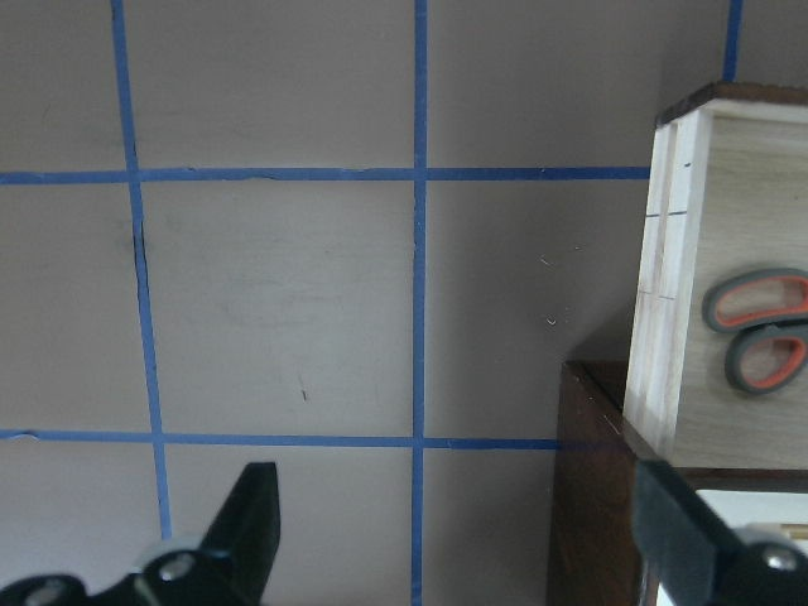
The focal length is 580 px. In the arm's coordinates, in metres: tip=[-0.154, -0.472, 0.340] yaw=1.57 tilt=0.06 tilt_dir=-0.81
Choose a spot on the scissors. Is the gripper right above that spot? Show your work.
Scissors: pixel (761, 306)
Where the gripper would land: (440, 312)
Offset right in the picture ~ 0.198 m
Offset up in the picture ~ 0.024 m
Picture right, in the arm's axes = (cos(yaw), sin(yaw)) = (cos(1.57), sin(1.57)) = (0.001, 1.000)
Picture up, in the arm's axes = (-sin(yaw), cos(yaw)) = (-1.000, 0.001)
Move = offset right * picture right + offset up * picture up = 0.198 * (0.001, 1.000) + 0.024 * (-1.000, 0.001) = (-0.024, 0.198) m
Target = tip + move = (-0.154, -0.472) + (-0.024, 0.198) = (-0.178, -0.274) m
Distance to move = sqrt((-0.024)**2 + 0.198**2) = 0.199 m
Lined up (within 0.02 m)? 0.199 >= 0.02, so no
